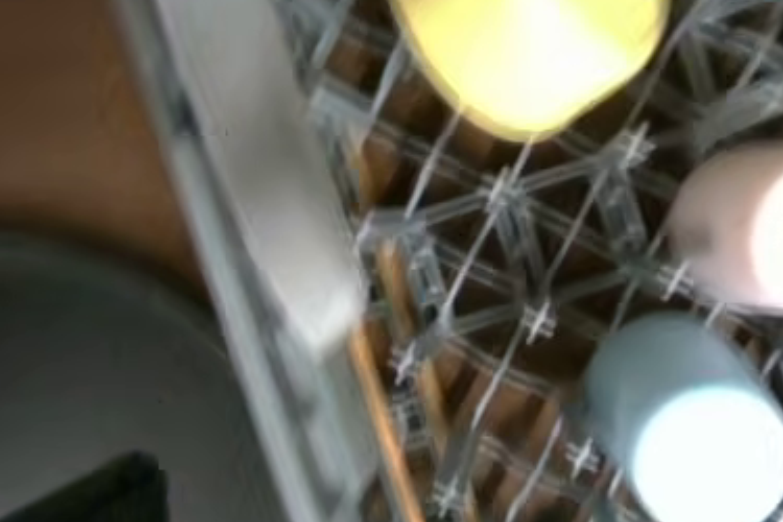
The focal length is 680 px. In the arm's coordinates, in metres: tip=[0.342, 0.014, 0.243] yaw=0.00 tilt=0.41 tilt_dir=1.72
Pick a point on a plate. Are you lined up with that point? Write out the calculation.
Plate: at (13, 422)
Going straight down, the gripper lands at: (519, 303)
Offset right in the picture ≈ -0.272 m
Offset up in the picture ≈ -0.071 m
Picture right, in the arm's axes = (cos(yaw), sin(yaw)) = (cos(0.00), sin(0.00)) = (1.000, 0.000)
Picture up, in the arm's axes = (-sin(yaw), cos(yaw)) = (0.000, 1.000)
Move = offset right × picture right + offset up × picture up = -0.272 × (1.000, 0.000) + (-0.071) × (0.000, 1.000) = (-0.272, -0.071) m
Target = tip + move = (0.342, 0.014) + (-0.272, -0.071) = (0.070, -0.057) m
Distance to move = √((-0.272)² + (-0.071)²) = 0.281 m
Lined up (within 0.02 m)? 0.281 ≥ 0.02, so no
